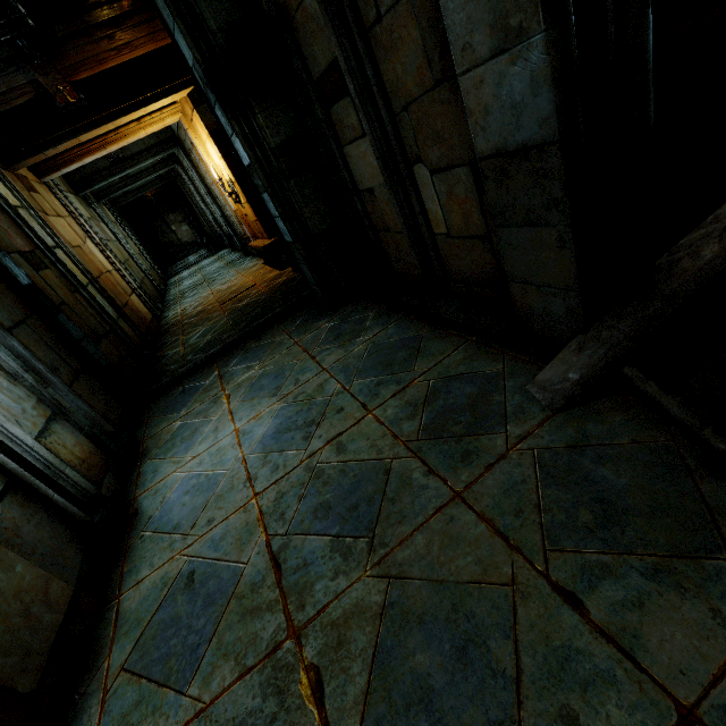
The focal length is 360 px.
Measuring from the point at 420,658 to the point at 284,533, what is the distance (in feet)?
3.18

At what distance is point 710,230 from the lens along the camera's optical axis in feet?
5.33

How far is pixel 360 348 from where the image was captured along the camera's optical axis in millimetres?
3381

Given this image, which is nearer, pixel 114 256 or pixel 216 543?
pixel 216 543

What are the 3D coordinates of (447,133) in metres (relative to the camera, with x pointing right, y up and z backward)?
(0.51, 1.38, -2.18)

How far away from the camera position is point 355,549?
69.3 inches

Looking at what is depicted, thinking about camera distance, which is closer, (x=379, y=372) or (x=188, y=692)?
(x=188, y=692)

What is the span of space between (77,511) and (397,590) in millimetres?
2205

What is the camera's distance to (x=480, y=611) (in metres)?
1.34

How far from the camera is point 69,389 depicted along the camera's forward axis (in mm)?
3246

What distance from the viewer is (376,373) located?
2.93 m

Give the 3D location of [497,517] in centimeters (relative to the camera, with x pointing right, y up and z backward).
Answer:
(59, -68, -159)

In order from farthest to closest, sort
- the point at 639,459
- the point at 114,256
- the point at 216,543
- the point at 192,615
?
1. the point at 114,256
2. the point at 216,543
3. the point at 192,615
4. the point at 639,459

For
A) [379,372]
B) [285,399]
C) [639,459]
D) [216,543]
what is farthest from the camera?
[285,399]

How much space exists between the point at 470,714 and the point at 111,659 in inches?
71.2

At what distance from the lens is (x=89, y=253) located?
23.3ft

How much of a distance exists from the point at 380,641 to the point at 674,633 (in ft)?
3.15

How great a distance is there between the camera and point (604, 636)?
115cm

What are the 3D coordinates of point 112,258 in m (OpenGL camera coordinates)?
(-6.14, 2.57, -8.91)

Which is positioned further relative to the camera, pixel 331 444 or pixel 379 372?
pixel 379 372

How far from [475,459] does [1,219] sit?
5.96 m

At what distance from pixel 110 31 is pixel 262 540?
6.58 metres

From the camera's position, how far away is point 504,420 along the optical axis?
2004 millimetres
